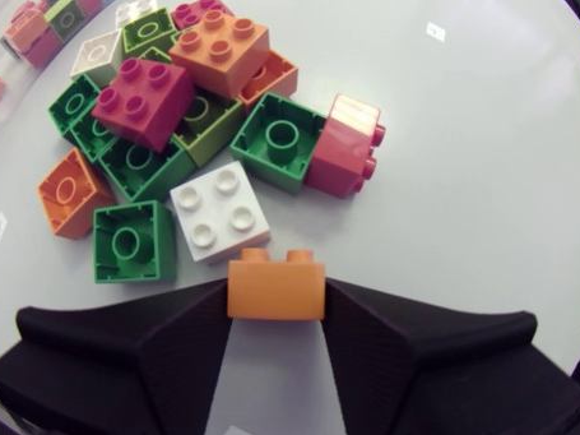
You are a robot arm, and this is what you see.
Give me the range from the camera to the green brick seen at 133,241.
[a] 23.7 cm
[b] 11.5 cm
[b]

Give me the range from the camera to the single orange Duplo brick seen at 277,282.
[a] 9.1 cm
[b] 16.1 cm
[a]

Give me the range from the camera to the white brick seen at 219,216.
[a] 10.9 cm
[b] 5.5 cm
[a]

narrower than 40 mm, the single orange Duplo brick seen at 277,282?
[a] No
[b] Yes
[b]

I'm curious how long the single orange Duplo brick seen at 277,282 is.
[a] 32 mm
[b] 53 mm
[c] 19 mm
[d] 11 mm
[a]

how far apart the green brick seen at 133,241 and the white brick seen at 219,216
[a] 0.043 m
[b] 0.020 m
[a]

